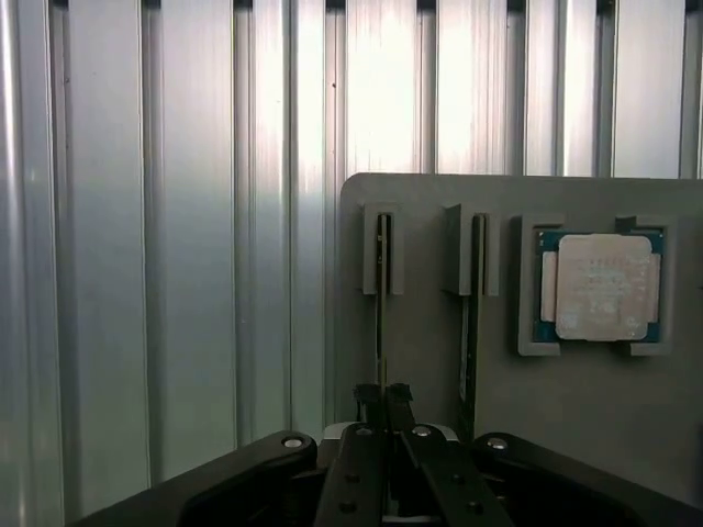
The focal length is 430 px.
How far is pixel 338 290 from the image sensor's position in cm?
18.8

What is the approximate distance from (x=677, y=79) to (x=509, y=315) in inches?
5.13

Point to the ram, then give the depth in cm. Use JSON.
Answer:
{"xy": [380, 275], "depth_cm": 16.5}

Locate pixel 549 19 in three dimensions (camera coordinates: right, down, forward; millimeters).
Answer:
(89, -111, 190)

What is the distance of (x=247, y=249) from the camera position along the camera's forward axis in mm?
190

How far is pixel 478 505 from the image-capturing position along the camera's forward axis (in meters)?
0.075

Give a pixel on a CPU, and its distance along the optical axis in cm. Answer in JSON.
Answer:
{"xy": [602, 288], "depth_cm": 17.3}

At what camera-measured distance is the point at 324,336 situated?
0.191 meters

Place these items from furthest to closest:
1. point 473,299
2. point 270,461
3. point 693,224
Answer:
1. point 693,224
2. point 473,299
3. point 270,461

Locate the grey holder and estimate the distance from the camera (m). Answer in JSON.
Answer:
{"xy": [427, 362], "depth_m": 0.185}

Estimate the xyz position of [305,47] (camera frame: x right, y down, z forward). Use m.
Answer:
(-0.019, -0.097, 0.188)

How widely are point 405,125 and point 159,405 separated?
16.5cm

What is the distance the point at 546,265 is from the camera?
0.173 m

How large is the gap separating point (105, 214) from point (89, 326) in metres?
0.050

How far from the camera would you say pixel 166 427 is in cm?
19.2

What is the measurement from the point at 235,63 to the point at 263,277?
95mm

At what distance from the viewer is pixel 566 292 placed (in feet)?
0.568

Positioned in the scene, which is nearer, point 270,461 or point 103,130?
point 270,461

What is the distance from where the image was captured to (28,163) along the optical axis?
188 mm

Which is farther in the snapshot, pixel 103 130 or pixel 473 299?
pixel 103 130
